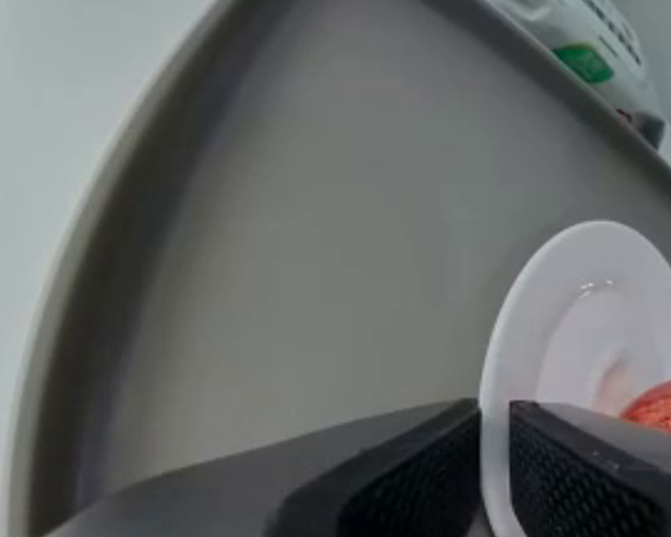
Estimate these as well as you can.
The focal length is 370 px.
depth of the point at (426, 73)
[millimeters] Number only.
140
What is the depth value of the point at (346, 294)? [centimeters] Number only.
11.1
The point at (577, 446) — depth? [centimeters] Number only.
6.8
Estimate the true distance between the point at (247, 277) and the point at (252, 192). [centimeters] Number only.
2.3
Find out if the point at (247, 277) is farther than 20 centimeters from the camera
Nope
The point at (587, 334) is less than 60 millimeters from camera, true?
Nope
